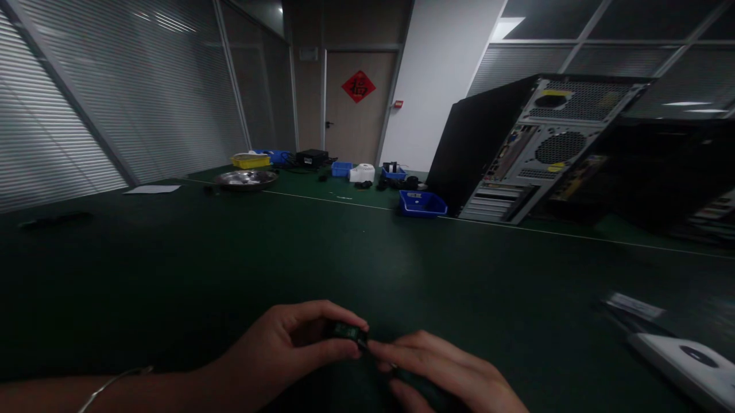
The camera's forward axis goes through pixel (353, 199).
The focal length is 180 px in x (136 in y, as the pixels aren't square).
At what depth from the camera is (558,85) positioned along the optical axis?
316 mm

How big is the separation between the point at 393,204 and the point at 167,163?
2.232m

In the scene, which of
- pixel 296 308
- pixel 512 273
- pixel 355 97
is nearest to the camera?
pixel 296 308

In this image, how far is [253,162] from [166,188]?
37.3 centimetres

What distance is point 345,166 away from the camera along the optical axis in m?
0.910

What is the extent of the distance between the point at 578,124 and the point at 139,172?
2.494 m

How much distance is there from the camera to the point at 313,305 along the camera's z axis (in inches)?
6.87

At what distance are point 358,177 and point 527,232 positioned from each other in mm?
612

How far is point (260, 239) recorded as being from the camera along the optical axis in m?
0.575

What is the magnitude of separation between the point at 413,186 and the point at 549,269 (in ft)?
1.831

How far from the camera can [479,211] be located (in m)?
0.507

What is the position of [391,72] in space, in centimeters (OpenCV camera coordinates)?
(50.0, -221.3, 233.9)

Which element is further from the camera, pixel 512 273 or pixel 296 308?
pixel 512 273

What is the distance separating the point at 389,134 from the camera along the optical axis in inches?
114.82

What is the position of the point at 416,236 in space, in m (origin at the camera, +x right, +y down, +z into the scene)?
(0.196, 0.153, 0.549)

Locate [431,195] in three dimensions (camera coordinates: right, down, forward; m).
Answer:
(0.253, -0.016, 0.578)

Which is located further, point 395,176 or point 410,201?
point 395,176

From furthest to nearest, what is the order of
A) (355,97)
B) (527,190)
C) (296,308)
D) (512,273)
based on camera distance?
(355,97)
(512,273)
(527,190)
(296,308)

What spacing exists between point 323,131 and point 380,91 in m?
1.210

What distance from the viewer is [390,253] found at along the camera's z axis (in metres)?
0.551

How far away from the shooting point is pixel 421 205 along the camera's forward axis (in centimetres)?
58.3

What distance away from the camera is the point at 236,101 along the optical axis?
75.52 inches
